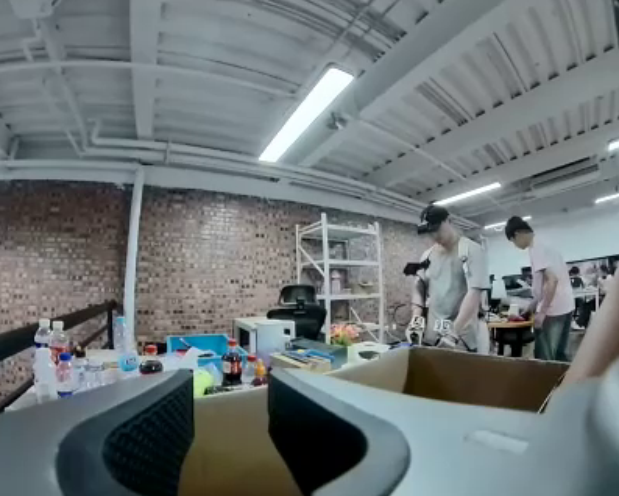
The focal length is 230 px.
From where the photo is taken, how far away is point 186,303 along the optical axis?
234.3 centimetres

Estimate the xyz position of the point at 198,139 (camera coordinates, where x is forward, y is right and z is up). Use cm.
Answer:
(252.0, -128.5, 136.8)

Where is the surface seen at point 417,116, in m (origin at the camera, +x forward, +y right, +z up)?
(2.619, 1.322, 1.503)

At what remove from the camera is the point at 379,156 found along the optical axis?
11.602ft

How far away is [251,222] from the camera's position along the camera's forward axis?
9.838ft

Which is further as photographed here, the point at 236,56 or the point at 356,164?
the point at 356,164

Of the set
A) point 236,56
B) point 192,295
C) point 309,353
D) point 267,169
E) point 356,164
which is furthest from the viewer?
point 356,164

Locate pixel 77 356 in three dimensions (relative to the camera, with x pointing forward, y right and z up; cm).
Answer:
(41.6, -63.7, -32.2)

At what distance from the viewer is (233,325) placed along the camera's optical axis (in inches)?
104.07

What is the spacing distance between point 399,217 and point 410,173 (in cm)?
152.3

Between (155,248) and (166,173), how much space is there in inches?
36.90

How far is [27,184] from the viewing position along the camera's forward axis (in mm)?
1376

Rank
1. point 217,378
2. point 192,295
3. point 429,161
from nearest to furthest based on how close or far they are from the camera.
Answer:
point 217,378, point 192,295, point 429,161

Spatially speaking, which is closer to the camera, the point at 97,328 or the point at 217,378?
the point at 217,378

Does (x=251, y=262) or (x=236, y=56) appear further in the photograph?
(x=251, y=262)

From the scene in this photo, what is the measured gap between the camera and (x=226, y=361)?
1.970 feet

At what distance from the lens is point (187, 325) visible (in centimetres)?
231.8

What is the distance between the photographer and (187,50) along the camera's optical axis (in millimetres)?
1372

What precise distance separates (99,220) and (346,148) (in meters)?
3.299

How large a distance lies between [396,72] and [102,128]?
2990 mm

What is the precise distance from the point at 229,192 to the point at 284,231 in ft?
3.022

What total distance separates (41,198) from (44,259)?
734mm

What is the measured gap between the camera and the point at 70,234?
5.499 ft
